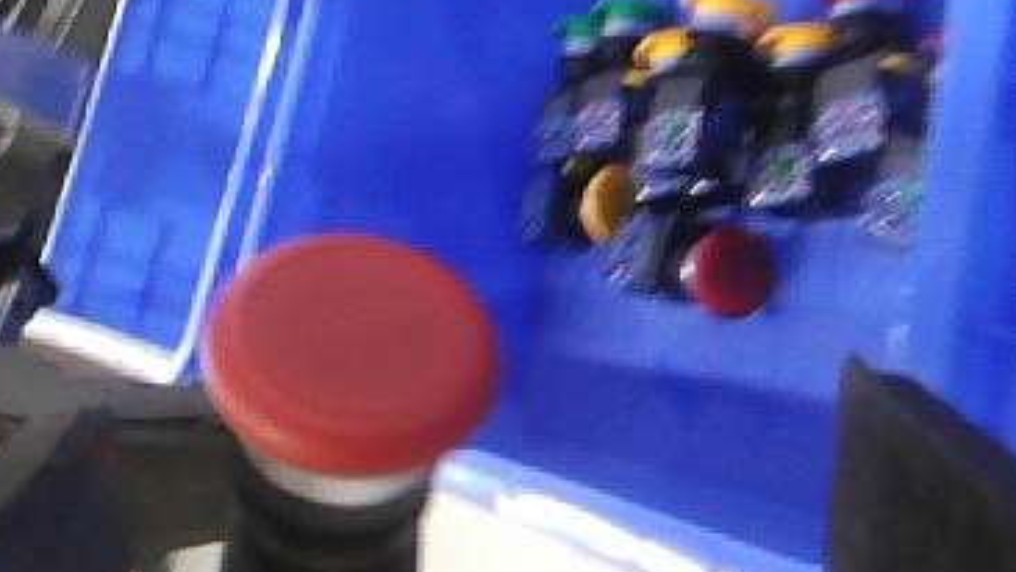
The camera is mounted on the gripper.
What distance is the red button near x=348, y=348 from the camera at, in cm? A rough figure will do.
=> The red button near x=348, y=348 sits about 17 centimeters away.
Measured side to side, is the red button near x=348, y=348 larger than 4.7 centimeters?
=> no
